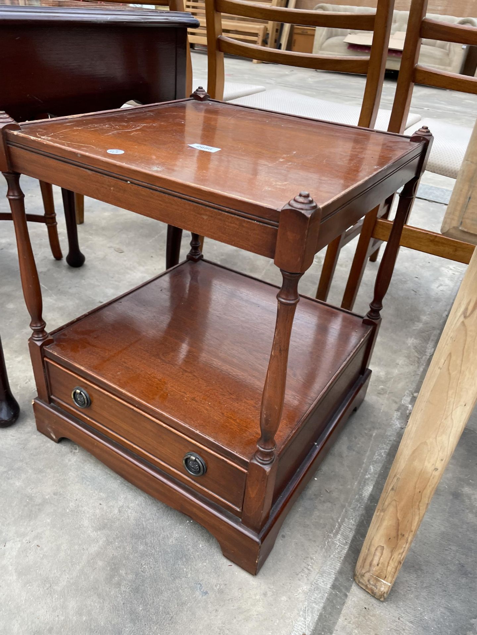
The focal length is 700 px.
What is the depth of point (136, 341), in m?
1.18
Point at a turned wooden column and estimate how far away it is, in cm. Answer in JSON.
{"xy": [275, 380], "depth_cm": 87.8}
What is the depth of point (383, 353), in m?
1.56
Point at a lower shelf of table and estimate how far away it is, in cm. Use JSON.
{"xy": [206, 375], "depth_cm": 111.5}
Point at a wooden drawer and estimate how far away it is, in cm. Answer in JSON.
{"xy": [147, 437], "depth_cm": 107.4}
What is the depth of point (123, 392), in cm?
106.4
